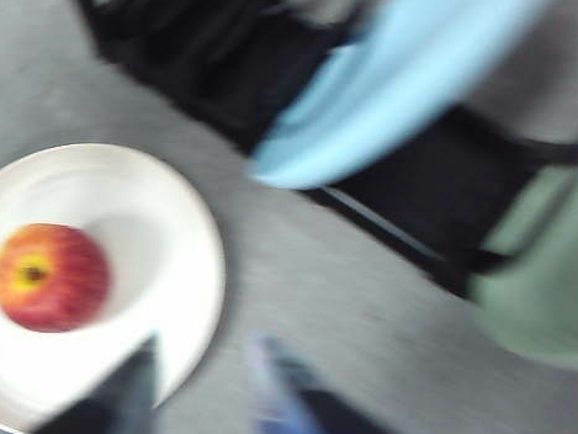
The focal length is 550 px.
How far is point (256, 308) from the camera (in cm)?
38.1
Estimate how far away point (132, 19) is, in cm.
38.5
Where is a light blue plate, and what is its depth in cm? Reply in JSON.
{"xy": [435, 38], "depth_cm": 23.0}
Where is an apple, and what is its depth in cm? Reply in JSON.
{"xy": [52, 273], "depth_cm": 32.9}
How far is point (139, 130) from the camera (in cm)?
43.1
